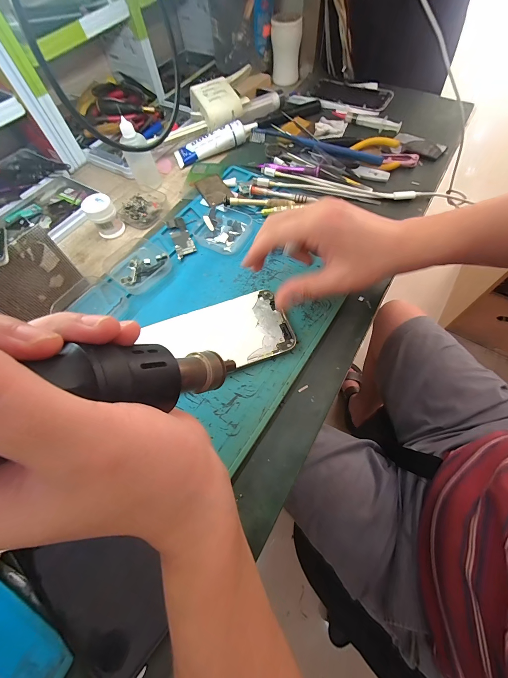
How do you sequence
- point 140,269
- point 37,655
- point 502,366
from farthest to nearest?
point 502,366, point 140,269, point 37,655

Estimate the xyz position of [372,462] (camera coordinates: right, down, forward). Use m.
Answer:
(0.192, 0.200, 0.432)

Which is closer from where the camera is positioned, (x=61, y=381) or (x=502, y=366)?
(x=61, y=381)

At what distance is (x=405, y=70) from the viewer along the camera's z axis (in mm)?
571

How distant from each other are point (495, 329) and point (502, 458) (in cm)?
89.5

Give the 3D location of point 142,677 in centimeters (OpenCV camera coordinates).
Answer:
(-7.0, 21.4, 16.9)

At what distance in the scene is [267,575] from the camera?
775 millimetres

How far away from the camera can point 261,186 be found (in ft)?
1.257

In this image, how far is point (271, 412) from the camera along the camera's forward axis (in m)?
0.243

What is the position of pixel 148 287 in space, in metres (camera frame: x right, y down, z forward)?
(-0.120, -0.057, 0.316)

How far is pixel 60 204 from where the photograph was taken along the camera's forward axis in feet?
1.301

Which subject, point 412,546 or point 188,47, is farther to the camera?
point 188,47

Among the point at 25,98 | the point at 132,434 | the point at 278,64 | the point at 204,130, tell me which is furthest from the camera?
the point at 278,64

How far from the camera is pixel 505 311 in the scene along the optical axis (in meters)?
0.893

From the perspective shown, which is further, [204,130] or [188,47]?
[188,47]

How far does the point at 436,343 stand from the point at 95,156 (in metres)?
0.672

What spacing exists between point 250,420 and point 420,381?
401 mm

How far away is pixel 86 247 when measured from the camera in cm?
36.7

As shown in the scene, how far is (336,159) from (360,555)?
0.533 meters

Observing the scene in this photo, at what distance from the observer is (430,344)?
1.708 ft

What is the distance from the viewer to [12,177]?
0.424 metres

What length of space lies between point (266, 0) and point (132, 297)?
1.801 feet

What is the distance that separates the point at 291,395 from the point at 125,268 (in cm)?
24.4
